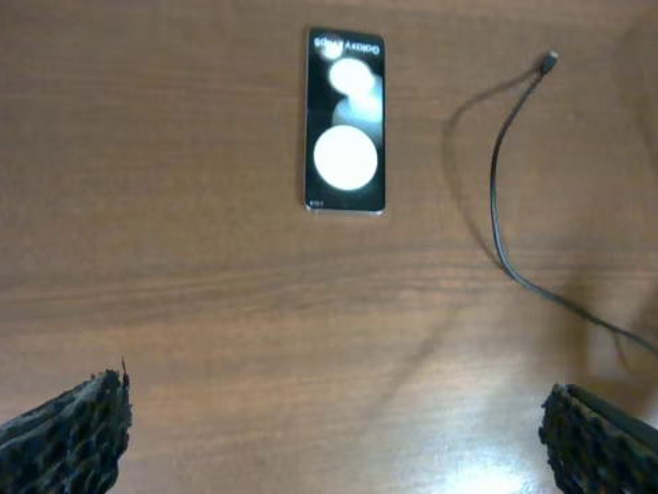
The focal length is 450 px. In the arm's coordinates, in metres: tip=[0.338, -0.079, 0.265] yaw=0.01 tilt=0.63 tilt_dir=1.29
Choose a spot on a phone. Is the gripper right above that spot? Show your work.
Phone: pixel (343, 158)
Spot straight below the gripper: (273, 334)
Offset right in the picture ≈ 0.055 m
Offset up in the picture ≈ 0.151 m
Picture right, in the arm's axes = (cos(yaw), sin(yaw)) = (cos(0.01), sin(0.01)) = (1.000, 0.010)
Picture up, in the arm's axes = (-sin(yaw), cos(yaw)) = (-0.010, 1.000)
Move = offset right × picture right + offset up × picture up = 0.055 × (1.000, 0.010) + 0.151 × (-0.010, 1.000) = (0.053, 0.152) m
New position = tip + move = (0.338, -0.079) + (0.053, 0.152) = (0.391, 0.073) m
Distance to move = √(0.053² + 0.152²) = 0.161 m
Lined up (within 0.02 m)? 0.161 ≥ 0.02, so no
